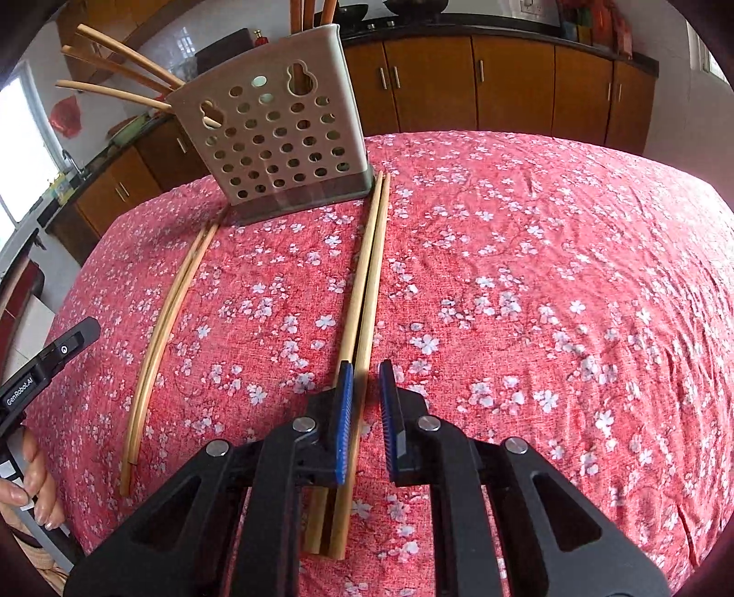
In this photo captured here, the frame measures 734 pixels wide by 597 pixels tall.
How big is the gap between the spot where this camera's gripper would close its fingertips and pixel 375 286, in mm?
55

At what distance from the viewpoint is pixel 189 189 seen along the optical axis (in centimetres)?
35.4

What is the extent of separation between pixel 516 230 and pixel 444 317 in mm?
91

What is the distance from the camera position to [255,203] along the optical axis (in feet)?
0.746

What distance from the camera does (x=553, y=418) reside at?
10.2 cm

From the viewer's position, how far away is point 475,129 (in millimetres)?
1127

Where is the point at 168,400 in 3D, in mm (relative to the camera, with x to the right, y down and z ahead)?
(-132, 68, 146)

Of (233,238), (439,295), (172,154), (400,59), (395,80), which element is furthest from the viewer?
(172,154)

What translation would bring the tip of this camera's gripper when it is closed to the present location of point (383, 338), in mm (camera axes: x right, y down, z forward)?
(8, -16, 17)

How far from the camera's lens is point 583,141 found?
1.011 m

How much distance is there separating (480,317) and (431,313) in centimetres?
2.7

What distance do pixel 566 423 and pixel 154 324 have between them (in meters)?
0.292

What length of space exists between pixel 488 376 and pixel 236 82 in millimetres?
233

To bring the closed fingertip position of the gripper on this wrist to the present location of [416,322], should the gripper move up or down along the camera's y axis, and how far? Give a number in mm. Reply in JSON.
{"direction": "up", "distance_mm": 24}

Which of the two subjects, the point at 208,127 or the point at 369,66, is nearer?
the point at 208,127

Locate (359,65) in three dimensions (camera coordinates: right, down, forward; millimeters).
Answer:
(-31, -1003, 916)

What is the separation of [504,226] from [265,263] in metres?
0.175

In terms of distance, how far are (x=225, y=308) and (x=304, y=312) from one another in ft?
0.213

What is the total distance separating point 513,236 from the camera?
0.564 ft

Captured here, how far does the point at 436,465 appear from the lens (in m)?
0.063

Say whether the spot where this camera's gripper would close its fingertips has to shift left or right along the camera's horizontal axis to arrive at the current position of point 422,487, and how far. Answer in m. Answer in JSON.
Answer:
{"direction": "right", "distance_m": 0.022}

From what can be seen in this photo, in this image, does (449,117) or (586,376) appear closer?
(586,376)

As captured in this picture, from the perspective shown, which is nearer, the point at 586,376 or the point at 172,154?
the point at 586,376

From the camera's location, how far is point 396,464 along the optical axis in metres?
0.067

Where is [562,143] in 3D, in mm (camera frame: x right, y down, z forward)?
(241, -191, 247)

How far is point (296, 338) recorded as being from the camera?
0.515 feet

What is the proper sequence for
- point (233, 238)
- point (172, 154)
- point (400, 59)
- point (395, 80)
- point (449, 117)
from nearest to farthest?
point (233, 238) → point (400, 59) → point (395, 80) → point (449, 117) → point (172, 154)
